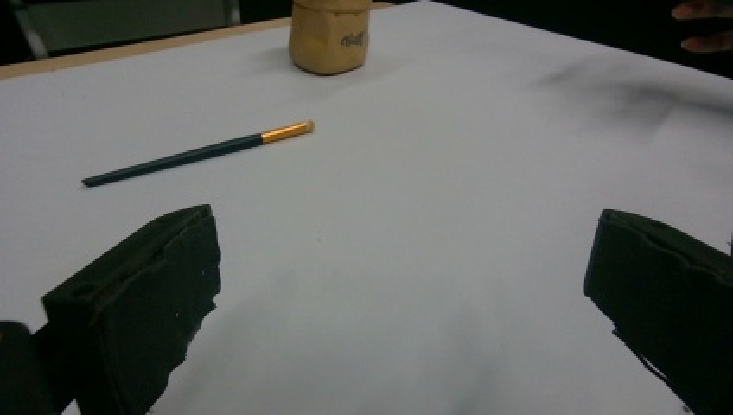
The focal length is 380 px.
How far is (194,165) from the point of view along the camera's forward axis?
24.6cm

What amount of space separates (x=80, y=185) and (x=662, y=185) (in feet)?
1.284

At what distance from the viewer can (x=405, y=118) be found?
12.65 inches

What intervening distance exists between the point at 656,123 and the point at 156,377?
0.444 metres

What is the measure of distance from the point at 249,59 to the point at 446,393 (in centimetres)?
37.8

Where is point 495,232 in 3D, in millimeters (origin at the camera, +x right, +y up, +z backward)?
(75, -14, -220)

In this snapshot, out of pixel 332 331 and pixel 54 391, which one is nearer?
pixel 54 391

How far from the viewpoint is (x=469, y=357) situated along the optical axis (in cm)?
15.9

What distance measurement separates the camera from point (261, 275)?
0.597 ft

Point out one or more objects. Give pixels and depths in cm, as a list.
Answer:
- pot [331, 38]: 35.7 cm
- brush [197, 156]: 24.9 cm

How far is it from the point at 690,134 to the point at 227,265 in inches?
16.35

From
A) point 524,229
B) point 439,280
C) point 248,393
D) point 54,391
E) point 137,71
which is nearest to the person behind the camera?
point 54,391

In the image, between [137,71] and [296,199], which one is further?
[137,71]

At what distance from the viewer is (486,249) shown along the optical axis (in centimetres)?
20.9

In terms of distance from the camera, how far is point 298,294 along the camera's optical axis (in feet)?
0.574

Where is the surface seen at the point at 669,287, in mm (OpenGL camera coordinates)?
(56, -15, -69)

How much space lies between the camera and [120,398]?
5.8 cm

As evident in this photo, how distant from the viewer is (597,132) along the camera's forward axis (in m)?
0.332
